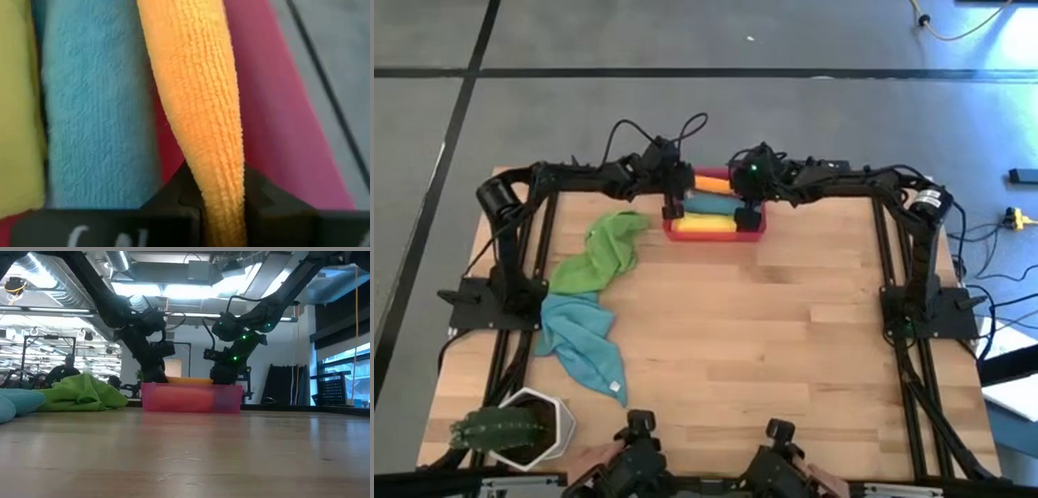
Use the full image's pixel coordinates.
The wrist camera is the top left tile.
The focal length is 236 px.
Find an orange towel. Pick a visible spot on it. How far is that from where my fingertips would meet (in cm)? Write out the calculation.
Where the fingertips would meet: pixel (206, 163), depth ≈ 10.9 cm
Orange towel: pixel (220, 213), depth ≈ 6.7 cm
Ahead = object depth − fingertip depth = 6.7 − 10.9 = -4.2 cm
Right of the fingertips ≈ 0.0 cm
Down from the fingertips ≈ 0.7 cm
Straight-line distance = √(ahead² + right² + down²) = √((-4.2)² + 0.0² + 0.7²) = 4.3 cm
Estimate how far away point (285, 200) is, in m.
0.063
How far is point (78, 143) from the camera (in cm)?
9.4
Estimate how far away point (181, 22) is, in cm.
7.4
